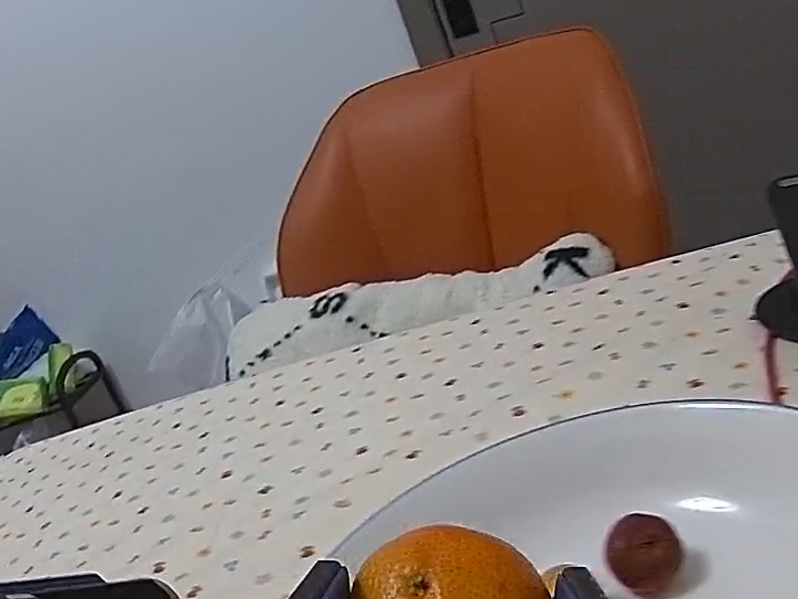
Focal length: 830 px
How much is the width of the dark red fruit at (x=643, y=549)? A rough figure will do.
Approximately 3 centimetres.

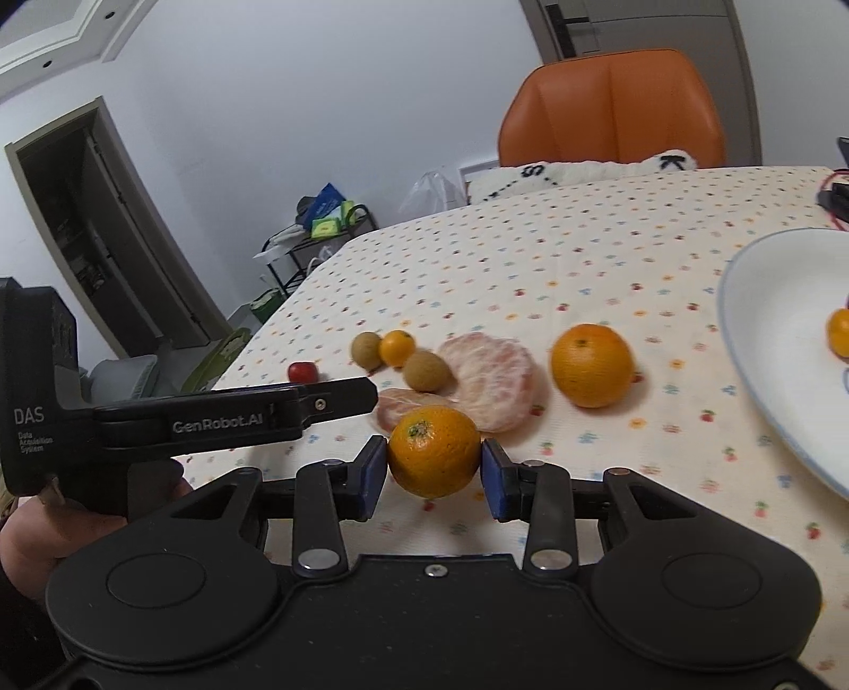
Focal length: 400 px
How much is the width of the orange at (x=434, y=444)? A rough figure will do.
Approximately 3 centimetres.

